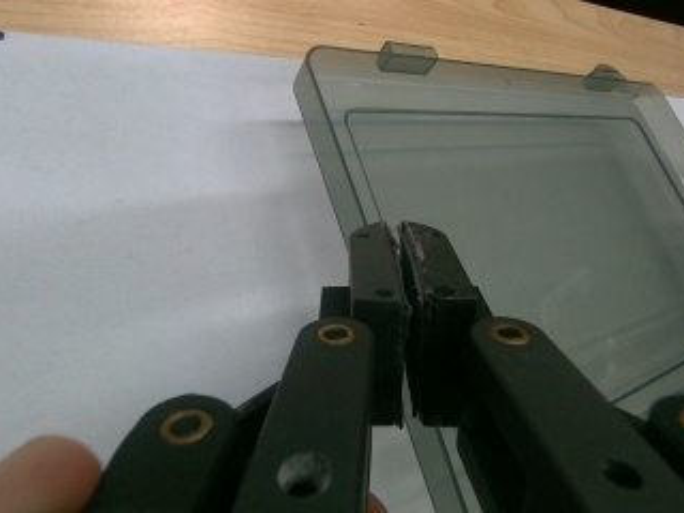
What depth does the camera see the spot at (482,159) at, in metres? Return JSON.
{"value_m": 0.196}
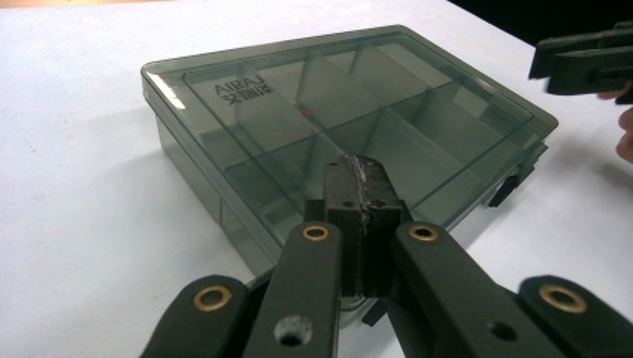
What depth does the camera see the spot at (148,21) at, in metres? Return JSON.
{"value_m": 0.259}
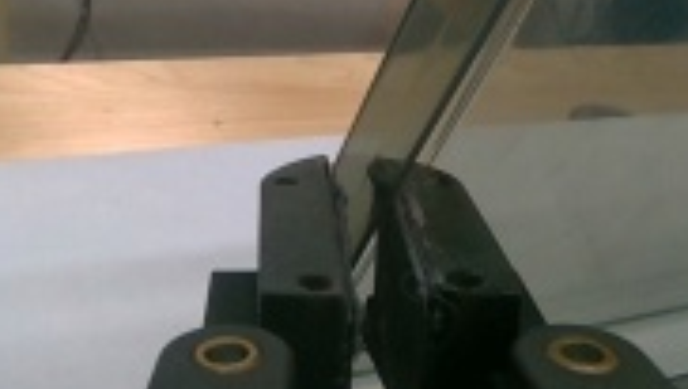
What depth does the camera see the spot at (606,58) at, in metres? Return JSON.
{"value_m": 0.124}
